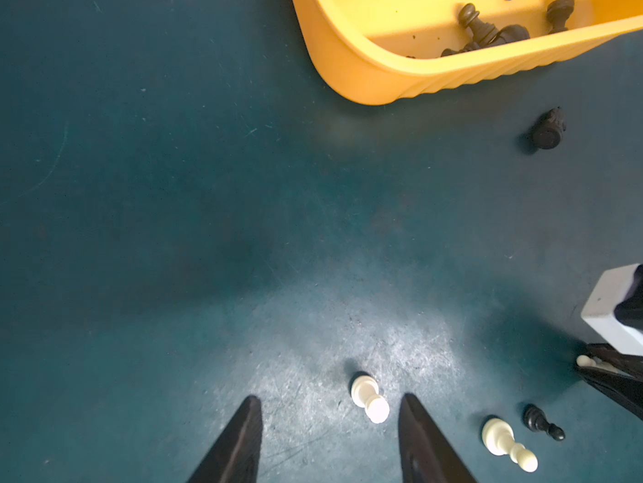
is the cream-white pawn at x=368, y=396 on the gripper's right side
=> Yes
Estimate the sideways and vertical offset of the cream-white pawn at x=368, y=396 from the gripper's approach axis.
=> 2.3 cm to the right, 6.6 cm down
